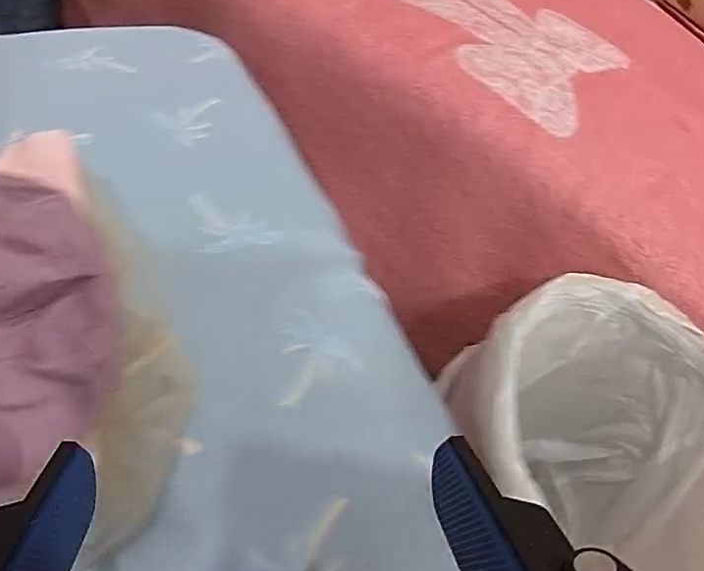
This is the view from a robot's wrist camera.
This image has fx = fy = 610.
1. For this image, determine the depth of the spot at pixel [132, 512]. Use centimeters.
approximately 19.0 centimeters
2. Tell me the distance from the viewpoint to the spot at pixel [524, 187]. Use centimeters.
approximately 39.6 centimeters
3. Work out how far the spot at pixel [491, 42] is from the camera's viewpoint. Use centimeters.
approximately 46.9 centimeters
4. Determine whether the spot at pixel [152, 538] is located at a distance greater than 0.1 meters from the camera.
yes
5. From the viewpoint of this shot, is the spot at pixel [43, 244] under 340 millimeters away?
yes
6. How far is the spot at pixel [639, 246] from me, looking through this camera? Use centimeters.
approximately 37.8 centimeters
